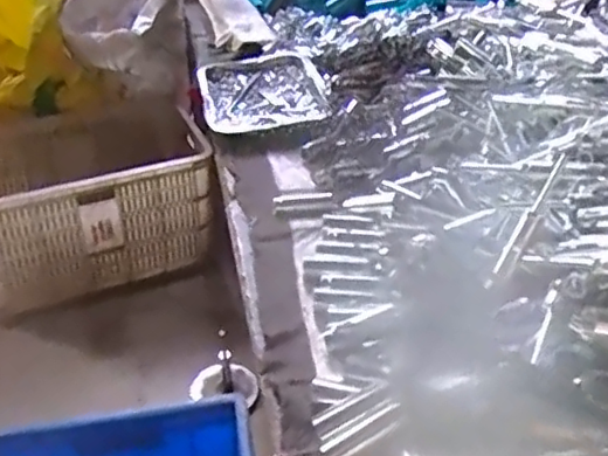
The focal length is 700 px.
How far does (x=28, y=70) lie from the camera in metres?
1.650

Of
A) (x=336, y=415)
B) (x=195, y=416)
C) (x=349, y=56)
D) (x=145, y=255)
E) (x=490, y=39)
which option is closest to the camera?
(x=336, y=415)

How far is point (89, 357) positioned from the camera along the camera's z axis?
169.5 cm

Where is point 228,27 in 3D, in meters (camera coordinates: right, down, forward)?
(-0.143, -0.379, 1.299)

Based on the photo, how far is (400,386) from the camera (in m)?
0.579

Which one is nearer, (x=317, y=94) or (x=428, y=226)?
(x=428, y=226)

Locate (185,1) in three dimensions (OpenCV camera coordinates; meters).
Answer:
(-0.278, -0.529, 1.602)

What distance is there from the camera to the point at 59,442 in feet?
2.784

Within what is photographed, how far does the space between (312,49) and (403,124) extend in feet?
1.279

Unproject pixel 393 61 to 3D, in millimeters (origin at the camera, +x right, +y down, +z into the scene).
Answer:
(136, -254, 1051)

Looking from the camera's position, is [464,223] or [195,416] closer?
[464,223]

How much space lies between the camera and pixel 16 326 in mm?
1677

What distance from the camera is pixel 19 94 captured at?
1.690m

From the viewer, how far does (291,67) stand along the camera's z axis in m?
1.162

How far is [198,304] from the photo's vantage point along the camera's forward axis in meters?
1.707

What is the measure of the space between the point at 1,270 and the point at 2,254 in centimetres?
5.3

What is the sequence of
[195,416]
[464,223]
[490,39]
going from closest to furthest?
[464,223] < [195,416] < [490,39]

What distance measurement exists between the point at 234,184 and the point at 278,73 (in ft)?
1.074

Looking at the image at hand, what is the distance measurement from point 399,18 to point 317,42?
6.12 inches

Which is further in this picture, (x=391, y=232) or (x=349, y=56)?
(x=349, y=56)

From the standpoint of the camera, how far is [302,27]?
132.7cm

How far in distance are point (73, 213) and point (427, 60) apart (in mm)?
831

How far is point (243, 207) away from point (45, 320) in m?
0.994
